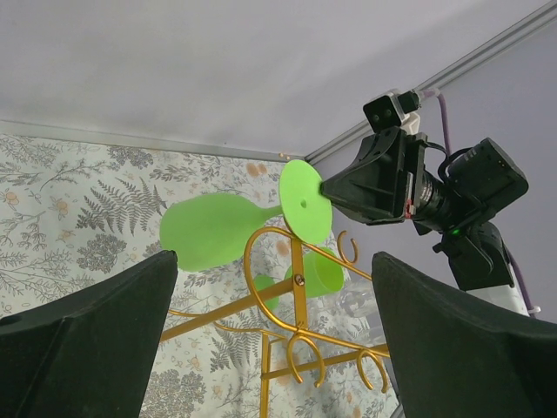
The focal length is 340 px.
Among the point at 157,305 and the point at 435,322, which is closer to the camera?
the point at 435,322

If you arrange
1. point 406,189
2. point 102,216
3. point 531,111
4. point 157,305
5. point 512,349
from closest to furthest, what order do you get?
point 512,349
point 157,305
point 406,189
point 102,216
point 531,111

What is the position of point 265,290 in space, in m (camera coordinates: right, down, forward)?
(-0.012, 0.058, 0.257)

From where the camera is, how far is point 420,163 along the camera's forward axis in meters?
0.35

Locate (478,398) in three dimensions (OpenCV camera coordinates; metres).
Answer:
(0.042, 0.039, 0.072)

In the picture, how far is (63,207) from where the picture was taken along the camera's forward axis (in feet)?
1.55

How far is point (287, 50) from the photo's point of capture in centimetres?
54.5

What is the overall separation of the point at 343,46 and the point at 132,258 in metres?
0.50

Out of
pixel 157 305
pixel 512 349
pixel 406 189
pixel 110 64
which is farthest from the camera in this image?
pixel 110 64

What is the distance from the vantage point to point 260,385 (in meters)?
0.58

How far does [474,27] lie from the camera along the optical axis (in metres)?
0.68

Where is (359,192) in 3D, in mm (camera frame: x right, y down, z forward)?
(77, -20, 334)

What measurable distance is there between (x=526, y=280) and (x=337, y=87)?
605mm

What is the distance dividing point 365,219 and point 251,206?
12.1 centimetres

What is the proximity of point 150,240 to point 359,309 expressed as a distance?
55.9cm

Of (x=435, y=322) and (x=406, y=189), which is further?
(x=406, y=189)

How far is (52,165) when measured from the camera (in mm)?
485

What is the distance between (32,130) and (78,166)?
2.99 inches

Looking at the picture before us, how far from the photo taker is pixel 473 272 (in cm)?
38.7

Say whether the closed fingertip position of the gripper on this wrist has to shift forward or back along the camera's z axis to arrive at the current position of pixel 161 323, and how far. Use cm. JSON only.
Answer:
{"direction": "back", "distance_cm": 1.9}

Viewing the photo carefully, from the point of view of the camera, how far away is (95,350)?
0.273 feet

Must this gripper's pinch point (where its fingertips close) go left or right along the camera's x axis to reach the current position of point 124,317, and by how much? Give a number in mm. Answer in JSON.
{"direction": "left", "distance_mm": 42}

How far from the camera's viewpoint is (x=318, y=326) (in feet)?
2.53

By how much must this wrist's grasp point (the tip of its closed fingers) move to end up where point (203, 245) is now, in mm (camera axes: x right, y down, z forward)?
(-76, 14, 198)

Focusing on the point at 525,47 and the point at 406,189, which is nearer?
the point at 406,189

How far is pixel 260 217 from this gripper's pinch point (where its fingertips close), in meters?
0.18

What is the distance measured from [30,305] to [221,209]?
0.27m
